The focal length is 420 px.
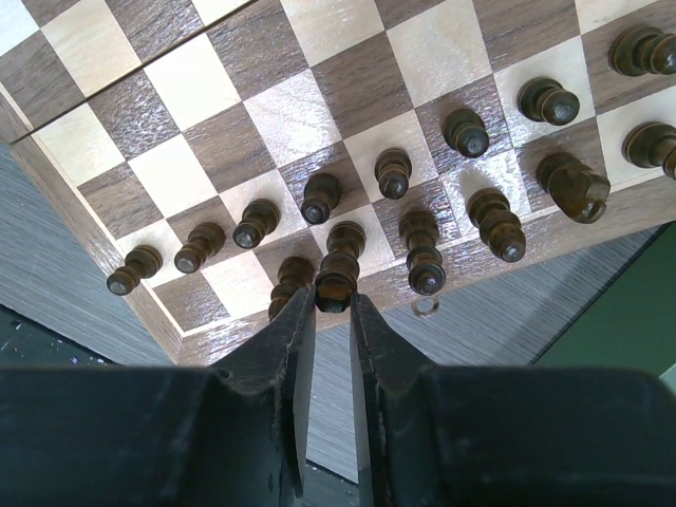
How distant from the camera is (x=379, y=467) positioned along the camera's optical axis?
0.07 meters

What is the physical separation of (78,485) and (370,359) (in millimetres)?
62

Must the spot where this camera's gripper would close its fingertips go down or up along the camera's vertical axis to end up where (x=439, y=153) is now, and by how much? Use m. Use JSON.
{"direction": "up", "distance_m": 0.058}

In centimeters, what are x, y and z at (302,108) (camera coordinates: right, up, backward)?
(-1.5, 5.7, -16.2)

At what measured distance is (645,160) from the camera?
149 mm

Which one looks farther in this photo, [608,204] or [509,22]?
[608,204]

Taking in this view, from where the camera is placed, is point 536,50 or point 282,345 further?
point 536,50

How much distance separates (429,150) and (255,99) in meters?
0.07

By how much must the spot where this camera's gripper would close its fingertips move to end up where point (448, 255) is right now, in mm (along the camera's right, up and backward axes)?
(52, 17, -37)

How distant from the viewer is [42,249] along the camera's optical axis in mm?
239

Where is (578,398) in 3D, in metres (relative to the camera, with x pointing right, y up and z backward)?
(0.019, -0.012, -0.033)

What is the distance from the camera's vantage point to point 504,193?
170 millimetres

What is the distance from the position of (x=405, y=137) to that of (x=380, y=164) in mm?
16

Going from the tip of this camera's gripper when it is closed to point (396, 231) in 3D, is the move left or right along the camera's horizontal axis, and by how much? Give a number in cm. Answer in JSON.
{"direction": "right", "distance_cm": 2.8}

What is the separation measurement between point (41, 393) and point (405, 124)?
15.1 cm

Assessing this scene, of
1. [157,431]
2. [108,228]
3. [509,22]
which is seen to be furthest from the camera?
[108,228]

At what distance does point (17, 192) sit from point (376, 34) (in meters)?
0.21

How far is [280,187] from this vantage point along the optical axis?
0.18 m

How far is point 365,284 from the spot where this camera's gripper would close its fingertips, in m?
0.05

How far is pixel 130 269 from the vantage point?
7.27 inches

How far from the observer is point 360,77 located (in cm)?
15.5

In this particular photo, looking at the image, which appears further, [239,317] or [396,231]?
[239,317]

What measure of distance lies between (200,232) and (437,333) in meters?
0.14

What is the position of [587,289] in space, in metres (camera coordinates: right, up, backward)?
(0.129, -0.019, -0.214)

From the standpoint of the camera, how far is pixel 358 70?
154mm

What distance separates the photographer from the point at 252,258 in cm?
19.7

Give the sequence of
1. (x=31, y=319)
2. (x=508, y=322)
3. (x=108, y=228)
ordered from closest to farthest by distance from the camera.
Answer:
(x=108, y=228), (x=508, y=322), (x=31, y=319)
